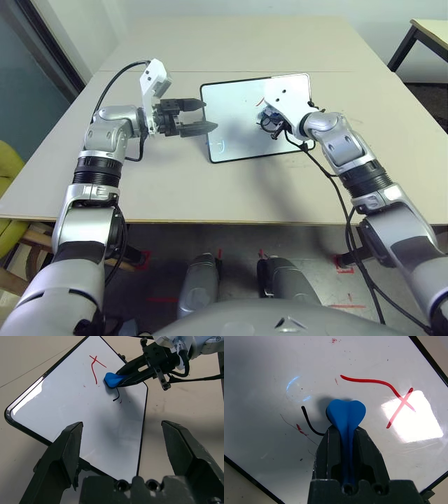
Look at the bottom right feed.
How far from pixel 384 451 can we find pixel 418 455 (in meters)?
0.037

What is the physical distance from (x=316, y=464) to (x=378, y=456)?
0.039m

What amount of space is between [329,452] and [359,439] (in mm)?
25

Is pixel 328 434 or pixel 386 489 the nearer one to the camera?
pixel 386 489

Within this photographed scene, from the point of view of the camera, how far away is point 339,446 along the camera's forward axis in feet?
0.294

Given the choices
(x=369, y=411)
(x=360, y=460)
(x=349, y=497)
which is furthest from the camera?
(x=369, y=411)

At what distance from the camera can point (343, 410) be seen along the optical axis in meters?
0.112

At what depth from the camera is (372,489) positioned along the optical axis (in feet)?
0.199

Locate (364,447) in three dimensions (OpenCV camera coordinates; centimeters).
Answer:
(2.0, 1.8, 9.2)

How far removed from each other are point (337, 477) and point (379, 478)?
0.078 feet

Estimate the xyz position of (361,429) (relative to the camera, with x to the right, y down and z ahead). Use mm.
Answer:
(22, 8, 108)

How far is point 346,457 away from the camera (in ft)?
0.332

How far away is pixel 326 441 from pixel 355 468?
27 millimetres

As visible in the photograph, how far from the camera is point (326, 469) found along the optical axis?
0.250 feet

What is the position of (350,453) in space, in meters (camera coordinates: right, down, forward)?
(0.012, 0.025, 0.103)

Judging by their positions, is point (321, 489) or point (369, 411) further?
point (369, 411)

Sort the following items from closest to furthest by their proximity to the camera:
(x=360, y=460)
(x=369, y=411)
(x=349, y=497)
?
1. (x=349, y=497)
2. (x=360, y=460)
3. (x=369, y=411)

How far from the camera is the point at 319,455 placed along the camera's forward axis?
8.5cm

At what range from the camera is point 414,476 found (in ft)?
0.473

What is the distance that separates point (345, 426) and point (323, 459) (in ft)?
0.115

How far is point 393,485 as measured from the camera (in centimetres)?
6.2

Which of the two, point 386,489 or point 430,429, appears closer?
point 386,489

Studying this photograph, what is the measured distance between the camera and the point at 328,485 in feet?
0.201
